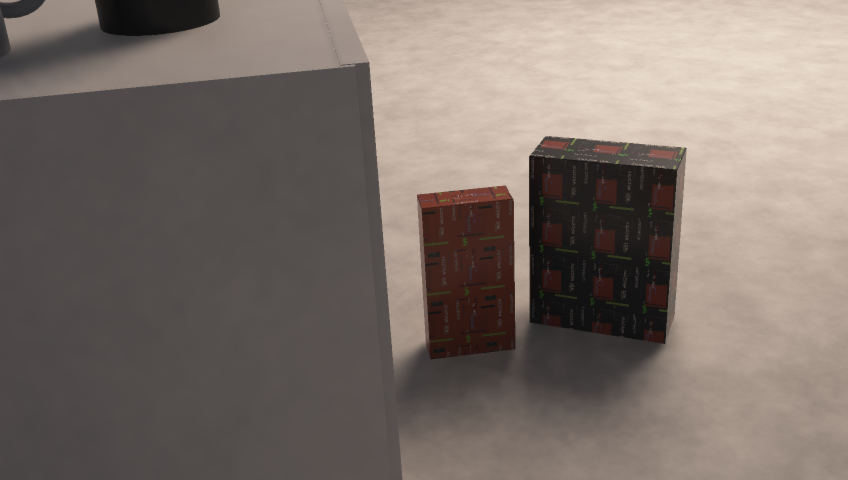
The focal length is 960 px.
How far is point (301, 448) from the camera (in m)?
0.64
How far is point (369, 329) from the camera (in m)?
0.61
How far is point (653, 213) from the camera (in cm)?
100.9
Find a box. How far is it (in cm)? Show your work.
Location: (467, 270)
Edges: (422, 274), (514, 269)
Size in pixels = √((514 - 422)² + (274 - 269)²) = 92 px
Real size ≈ 10.0 cm
Distance = focal length · real size / size in pixels = 960 · 10.0 / 92 = 104.3 cm
